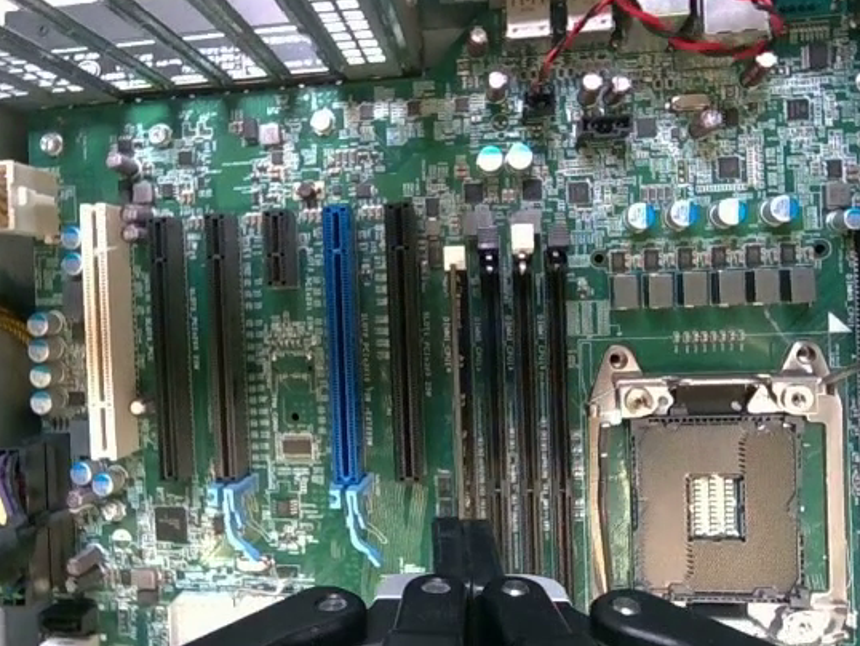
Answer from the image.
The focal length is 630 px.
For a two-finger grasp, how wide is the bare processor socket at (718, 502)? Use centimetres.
4.8 centimetres.
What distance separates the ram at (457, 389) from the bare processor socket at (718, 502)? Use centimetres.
8.9 centimetres.
